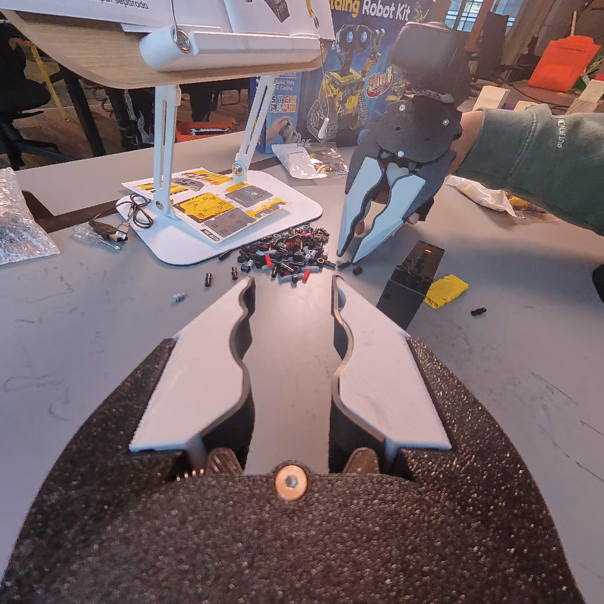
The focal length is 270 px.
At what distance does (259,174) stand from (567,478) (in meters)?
0.48

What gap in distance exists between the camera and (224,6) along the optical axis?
20.6cm

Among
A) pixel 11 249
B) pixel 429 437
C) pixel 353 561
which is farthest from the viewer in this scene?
pixel 11 249

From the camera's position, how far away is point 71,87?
1.40m

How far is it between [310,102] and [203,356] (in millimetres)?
552

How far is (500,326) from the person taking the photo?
0.861 ft

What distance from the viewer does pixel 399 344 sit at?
0.303 feet

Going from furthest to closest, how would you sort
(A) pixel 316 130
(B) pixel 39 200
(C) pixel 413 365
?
1. (A) pixel 316 130
2. (B) pixel 39 200
3. (C) pixel 413 365

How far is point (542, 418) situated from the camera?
199mm

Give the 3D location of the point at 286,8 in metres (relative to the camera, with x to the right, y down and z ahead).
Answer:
(-0.014, -0.265, 0.256)

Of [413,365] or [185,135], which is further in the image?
[185,135]

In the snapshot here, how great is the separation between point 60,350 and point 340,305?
8.17 inches

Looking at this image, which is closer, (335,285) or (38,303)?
(335,285)

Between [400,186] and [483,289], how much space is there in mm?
145

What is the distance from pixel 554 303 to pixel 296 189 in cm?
35.5

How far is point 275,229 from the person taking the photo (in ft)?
1.10

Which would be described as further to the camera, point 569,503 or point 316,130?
point 316,130

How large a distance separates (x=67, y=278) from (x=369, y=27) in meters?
0.58

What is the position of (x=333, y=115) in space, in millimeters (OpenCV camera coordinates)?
(61, -353, 533)

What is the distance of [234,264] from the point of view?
0.28 metres

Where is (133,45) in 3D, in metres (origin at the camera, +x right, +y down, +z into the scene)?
(-0.100, -0.151, 0.166)

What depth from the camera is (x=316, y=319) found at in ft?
0.80

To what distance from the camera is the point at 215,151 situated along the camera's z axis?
1.651 ft
